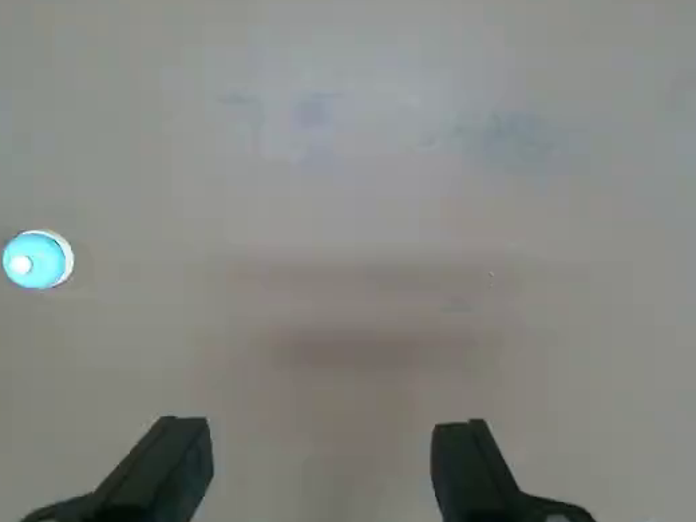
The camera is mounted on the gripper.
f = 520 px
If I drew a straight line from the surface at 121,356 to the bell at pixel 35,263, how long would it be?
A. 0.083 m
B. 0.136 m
B
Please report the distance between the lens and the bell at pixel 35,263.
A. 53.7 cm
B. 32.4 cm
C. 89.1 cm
A
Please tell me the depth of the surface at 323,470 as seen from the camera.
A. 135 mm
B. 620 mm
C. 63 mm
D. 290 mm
B
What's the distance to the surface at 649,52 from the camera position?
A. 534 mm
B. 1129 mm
A
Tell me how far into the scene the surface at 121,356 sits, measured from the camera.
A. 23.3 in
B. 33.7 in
A
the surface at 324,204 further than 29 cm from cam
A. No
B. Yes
B
